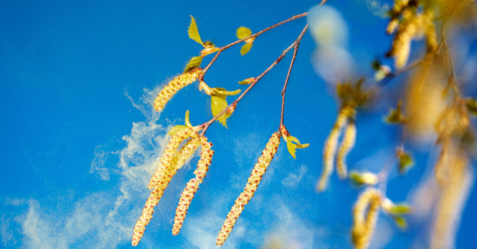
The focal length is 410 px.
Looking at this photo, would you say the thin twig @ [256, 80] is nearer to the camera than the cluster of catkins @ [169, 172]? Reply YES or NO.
YES
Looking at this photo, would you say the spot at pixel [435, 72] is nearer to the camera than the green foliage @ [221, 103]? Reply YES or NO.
YES
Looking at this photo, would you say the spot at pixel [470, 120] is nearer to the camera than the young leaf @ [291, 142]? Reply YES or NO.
YES
